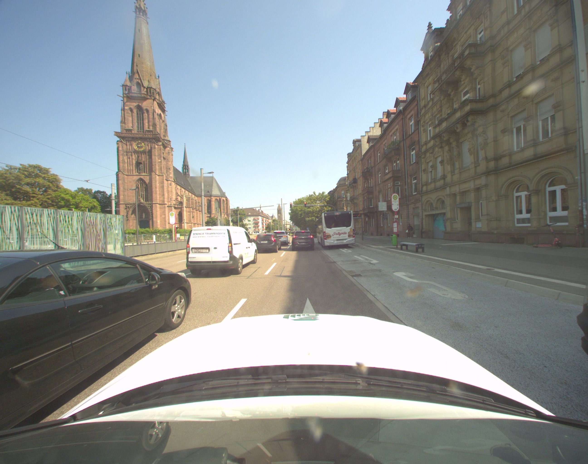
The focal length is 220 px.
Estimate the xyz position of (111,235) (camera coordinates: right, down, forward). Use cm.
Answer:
(-1073, 29, 1262)

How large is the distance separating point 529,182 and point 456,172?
19.2ft

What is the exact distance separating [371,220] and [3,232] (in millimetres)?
41626

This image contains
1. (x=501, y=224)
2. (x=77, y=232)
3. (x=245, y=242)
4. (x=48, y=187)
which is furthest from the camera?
(x=48, y=187)

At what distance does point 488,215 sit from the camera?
15175 mm

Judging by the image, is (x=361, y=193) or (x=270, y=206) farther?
(x=361, y=193)

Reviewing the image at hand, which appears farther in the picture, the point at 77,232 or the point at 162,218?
the point at 162,218

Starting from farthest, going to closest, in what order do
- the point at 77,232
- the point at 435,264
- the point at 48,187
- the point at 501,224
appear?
the point at 48,187, the point at 501,224, the point at 77,232, the point at 435,264

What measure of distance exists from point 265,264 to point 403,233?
23.1m

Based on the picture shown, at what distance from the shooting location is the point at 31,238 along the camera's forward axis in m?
8.88

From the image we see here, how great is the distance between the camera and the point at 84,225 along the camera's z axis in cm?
1113

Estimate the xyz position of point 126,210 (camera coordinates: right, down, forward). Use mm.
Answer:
(-51726, -5970, 66195)

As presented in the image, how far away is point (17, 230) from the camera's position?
8.52 metres

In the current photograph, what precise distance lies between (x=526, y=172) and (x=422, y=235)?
1158 centimetres

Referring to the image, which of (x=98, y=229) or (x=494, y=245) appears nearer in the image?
(x=98, y=229)

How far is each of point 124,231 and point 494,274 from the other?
57.9 feet

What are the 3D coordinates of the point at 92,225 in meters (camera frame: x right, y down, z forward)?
(-10.90, -0.28, 11.67)

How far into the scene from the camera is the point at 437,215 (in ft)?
75.2

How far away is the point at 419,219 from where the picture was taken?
26.2 m

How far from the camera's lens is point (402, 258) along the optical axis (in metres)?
10.2

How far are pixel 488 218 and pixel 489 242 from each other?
5.15ft

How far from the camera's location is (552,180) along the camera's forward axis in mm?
14601

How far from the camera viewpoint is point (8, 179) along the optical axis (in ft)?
155
